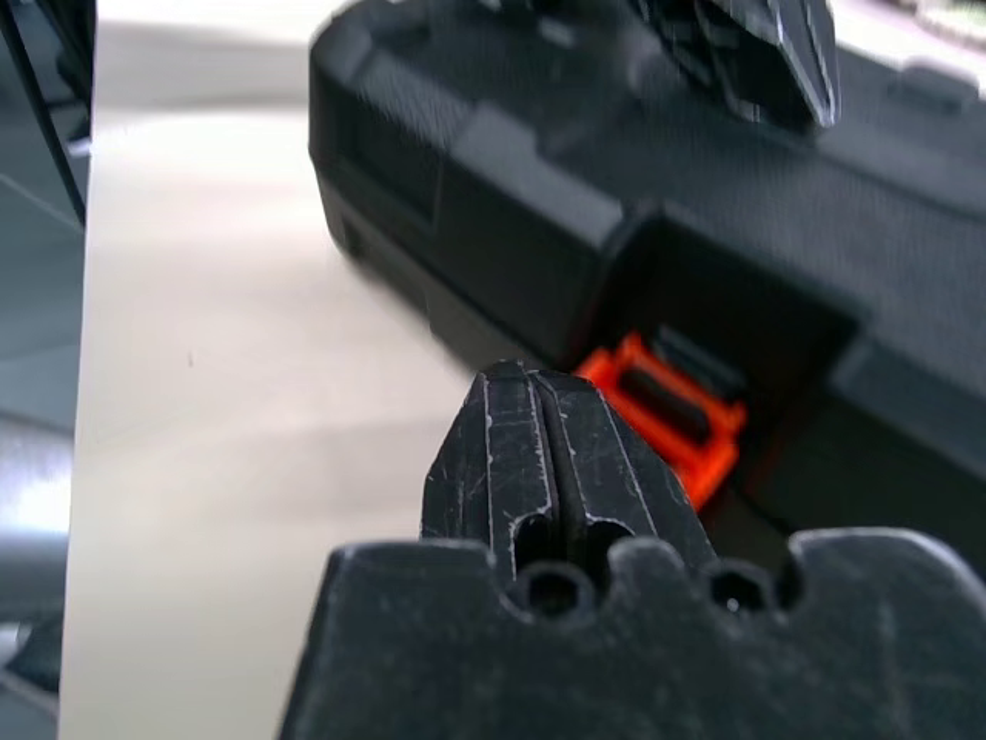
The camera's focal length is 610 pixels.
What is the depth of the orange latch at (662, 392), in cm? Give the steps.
Actual span ≈ 2.9 cm
Opposite edges: (620, 345), (729, 469)
Span in pixels = sqrt((729 - 620)^2 + (469 - 345)^2) = 165 px
Depth = focal length * actual span / span in pixels = 610 * 2.9 / 165 = 10.7 cm
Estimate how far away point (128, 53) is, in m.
0.24
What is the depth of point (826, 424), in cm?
8.7
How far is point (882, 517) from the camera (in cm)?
8.7
